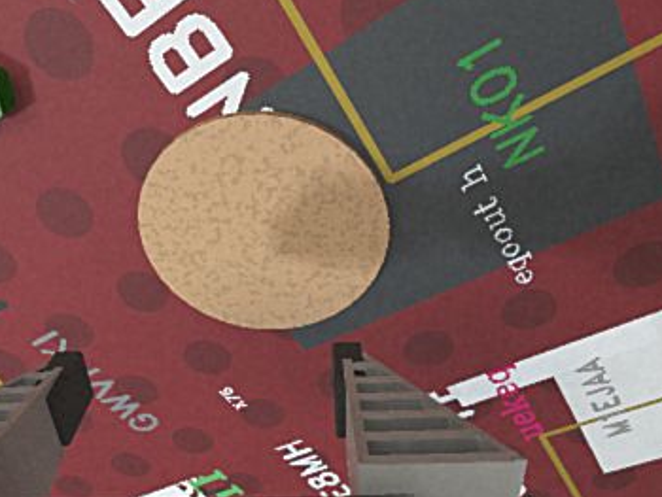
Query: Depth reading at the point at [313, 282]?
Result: It's roughly 0.209 m from the lens.
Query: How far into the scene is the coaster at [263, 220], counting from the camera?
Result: Around 0.193 m.
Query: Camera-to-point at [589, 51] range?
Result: I'd estimate 0.168 m.
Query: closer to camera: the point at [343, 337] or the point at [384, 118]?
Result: Closer: the point at [384, 118]
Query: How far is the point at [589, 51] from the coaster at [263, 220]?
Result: Somewhere around 0.114 m.
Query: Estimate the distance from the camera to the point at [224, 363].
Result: I'd say 0.239 m.
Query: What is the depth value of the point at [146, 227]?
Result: About 0.194 m.
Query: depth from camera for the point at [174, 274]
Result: Maybe 0.206 m.
